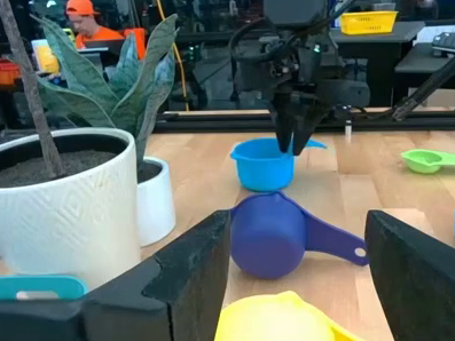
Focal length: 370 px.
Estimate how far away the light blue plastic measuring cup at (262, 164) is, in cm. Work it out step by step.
Real size ≈ 7.8 cm
Edge pixels: (237, 174), (290, 155)
Size in pixels = √((290 − 237)² + (174 − 155)²) = 56 px
Distance from the camera = focal length × real size / size in pixels = 370 × 7.8 / 56 = 51.5 cm
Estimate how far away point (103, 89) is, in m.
0.34
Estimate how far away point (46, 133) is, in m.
0.28
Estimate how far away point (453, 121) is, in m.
0.72
